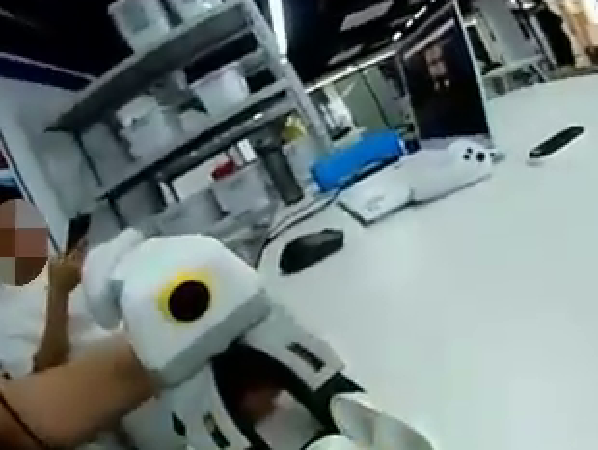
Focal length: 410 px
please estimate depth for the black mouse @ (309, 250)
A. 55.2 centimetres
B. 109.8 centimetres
A.

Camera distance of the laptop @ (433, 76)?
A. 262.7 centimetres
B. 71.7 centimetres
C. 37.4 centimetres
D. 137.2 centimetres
B.

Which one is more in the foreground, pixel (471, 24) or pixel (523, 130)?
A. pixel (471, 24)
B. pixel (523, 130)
B.

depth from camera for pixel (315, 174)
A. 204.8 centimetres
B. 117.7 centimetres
B.

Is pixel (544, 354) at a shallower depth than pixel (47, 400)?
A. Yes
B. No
A.

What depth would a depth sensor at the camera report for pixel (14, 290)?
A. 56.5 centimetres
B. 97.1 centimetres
B.

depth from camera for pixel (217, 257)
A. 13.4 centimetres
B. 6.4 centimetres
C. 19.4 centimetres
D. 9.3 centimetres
C.

